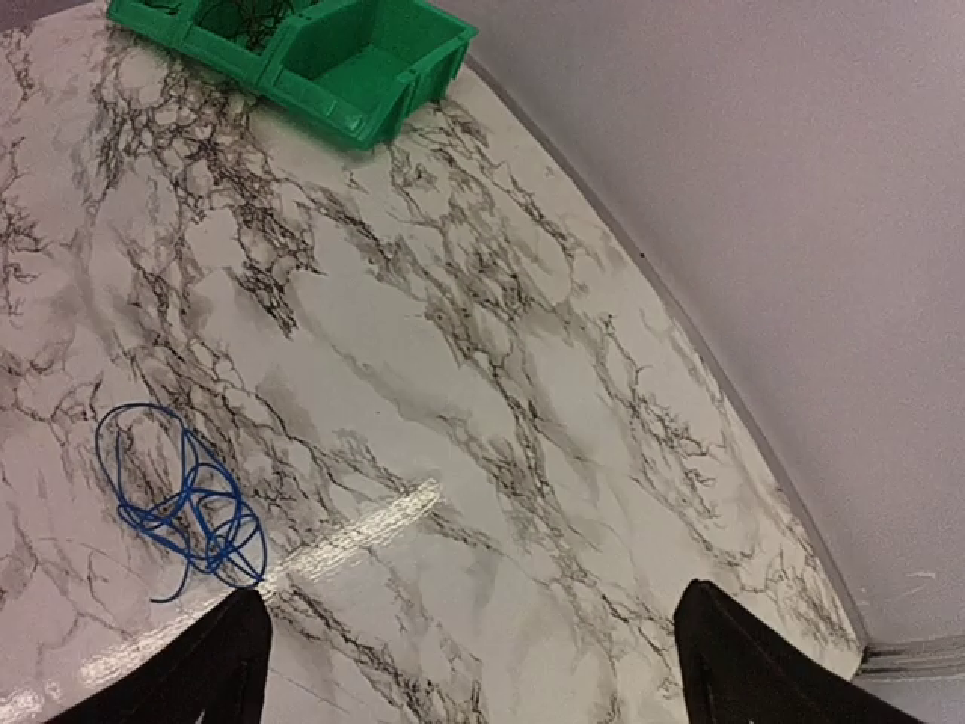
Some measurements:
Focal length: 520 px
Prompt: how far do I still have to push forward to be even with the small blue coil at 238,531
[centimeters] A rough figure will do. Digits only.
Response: 14

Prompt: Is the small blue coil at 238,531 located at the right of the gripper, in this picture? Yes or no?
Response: No

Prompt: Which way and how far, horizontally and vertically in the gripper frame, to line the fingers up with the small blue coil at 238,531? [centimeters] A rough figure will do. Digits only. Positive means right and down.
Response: [-14, 12]

